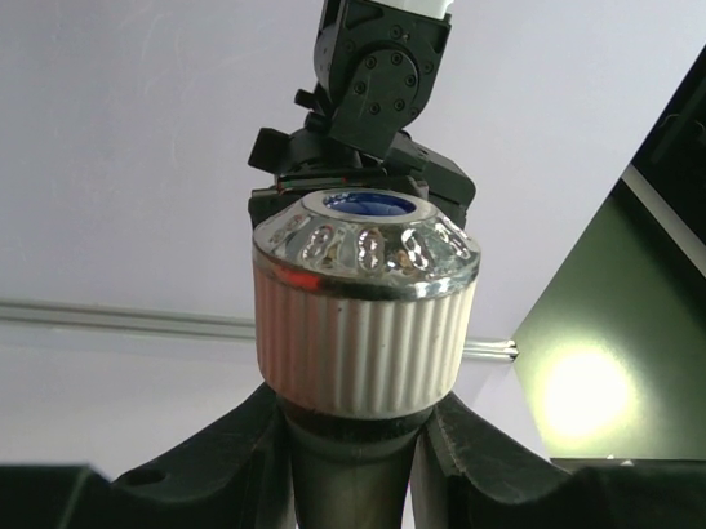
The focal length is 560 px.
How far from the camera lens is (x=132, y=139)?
0.703m

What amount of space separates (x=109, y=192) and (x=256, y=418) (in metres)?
0.731

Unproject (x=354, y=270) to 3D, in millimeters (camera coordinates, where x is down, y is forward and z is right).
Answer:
(1, 83, 0)

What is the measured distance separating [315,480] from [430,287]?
0.045 meters

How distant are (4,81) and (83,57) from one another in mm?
96

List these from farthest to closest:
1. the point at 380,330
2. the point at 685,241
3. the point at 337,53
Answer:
the point at 685,241, the point at 337,53, the point at 380,330

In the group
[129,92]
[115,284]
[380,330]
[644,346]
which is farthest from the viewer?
[644,346]

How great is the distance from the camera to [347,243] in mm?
86

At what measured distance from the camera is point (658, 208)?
6.952 ft

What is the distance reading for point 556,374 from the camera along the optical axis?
5.149 feet

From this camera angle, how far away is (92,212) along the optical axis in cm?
76.1

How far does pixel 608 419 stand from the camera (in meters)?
1.475

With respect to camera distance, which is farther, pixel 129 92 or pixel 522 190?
pixel 522 190

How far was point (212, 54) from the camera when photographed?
0.648m

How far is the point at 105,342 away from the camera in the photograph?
858 mm

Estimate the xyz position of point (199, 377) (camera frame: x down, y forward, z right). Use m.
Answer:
(0.174, 0.853, -0.235)

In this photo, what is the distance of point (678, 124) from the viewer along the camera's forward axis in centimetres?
208.6

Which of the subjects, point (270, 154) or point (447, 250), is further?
point (270, 154)

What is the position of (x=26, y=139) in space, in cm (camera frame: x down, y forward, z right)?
(-15.1, 68.6, -39.6)

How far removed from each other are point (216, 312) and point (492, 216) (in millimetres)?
462

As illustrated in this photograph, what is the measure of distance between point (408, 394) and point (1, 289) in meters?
0.907

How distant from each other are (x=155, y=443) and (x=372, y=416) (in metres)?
0.746

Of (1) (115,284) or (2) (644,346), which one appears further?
(2) (644,346)
